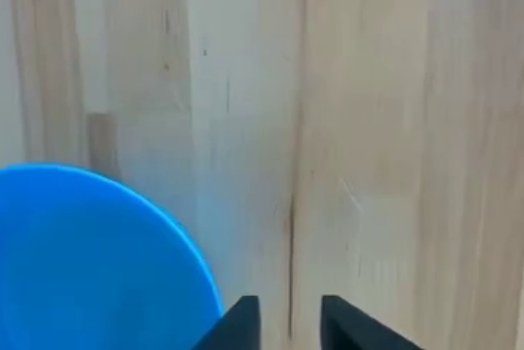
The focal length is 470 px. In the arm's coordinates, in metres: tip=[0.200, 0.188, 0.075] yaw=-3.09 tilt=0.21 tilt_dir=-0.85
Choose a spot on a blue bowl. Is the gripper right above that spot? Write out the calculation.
Blue bowl: at (53, 300)
Going straight down, the gripper lands at: (309, 249)
Gap right in the image ≈ -0.109 m
Gap up in the image ≈ -0.024 m
Image right, in the arm's axes = (cos(yaw), sin(yaw)) = (cos(-3.09), sin(-3.09)) = (-0.999, -0.052)
Image up, in the arm's axes = (-sin(yaw), cos(yaw)) = (0.052, -0.999)
Move = gap right × image right + gap up × image up = -0.109 × (-0.999, -0.052) + (-0.024) × (0.052, -0.999) = (0.108, 0.030) m
Target = tip + move = (0.200, 0.188) + (0.108, 0.030) = (0.308, 0.218) m
Length of the move = √(0.108² + 0.030²) = 0.112 m
Lined up (within 0.02 m)? 0.112 ≥ 0.02, so no
